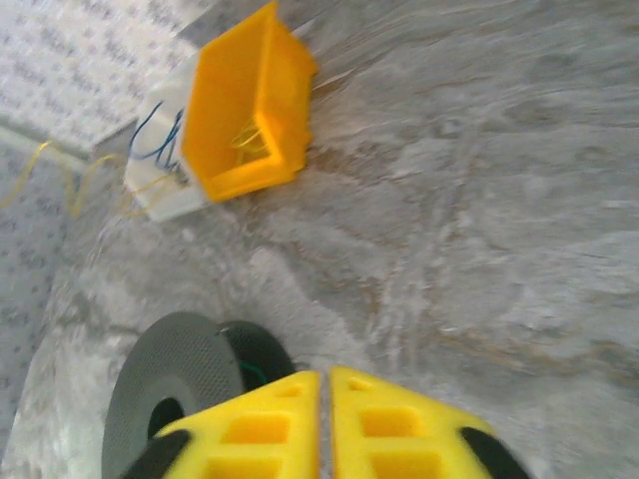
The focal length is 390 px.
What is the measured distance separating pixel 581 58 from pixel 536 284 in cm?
16.2

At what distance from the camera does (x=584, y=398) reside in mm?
214

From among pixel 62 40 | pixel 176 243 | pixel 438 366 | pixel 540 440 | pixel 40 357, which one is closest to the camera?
pixel 540 440

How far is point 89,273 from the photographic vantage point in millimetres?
662

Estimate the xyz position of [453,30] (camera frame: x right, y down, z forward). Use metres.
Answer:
(0.117, -0.185, 0.341)

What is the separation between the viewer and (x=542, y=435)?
220 millimetres

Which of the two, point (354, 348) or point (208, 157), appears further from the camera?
point (208, 157)

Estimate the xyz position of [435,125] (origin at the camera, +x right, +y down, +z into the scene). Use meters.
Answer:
(0.096, -0.096, 0.324)

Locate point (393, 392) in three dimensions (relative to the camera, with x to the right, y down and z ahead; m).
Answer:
(0.014, 0.030, 0.077)

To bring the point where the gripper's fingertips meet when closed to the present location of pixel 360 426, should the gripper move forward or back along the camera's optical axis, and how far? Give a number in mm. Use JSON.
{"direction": "back", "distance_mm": 26}

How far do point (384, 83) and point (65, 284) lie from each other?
673 mm

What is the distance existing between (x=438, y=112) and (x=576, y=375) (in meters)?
0.218

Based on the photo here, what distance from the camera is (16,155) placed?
790 millimetres

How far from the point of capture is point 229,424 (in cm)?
6.7

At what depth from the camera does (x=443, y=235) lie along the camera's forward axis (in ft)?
0.957

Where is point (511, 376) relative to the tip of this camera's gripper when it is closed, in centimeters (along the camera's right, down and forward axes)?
(11.6, 4.9, 14.5)

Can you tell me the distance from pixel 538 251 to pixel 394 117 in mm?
174

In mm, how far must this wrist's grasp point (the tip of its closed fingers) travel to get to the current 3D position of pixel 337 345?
234

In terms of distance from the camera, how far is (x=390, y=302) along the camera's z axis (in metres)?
0.303

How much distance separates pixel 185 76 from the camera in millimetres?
492

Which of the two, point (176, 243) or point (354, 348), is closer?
point (354, 348)

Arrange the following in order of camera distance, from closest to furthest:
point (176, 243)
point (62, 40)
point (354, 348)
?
point (354, 348) < point (176, 243) < point (62, 40)

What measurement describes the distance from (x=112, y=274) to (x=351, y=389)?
0.624 metres

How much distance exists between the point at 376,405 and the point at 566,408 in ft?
0.668

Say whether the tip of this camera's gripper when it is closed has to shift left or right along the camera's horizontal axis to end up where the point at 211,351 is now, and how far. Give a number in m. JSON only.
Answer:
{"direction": "left", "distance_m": 0.089}

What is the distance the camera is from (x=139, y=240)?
0.585m

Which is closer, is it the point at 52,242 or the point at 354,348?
the point at 354,348
